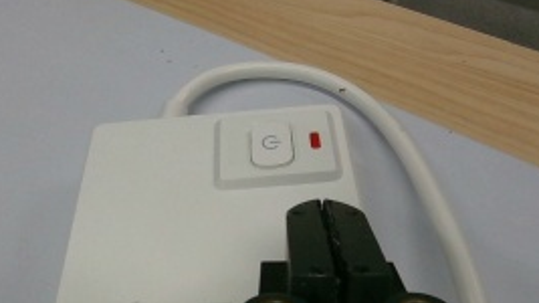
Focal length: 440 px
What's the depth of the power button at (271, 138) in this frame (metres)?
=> 0.138 m.
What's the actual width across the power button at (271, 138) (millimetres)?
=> 13 mm.
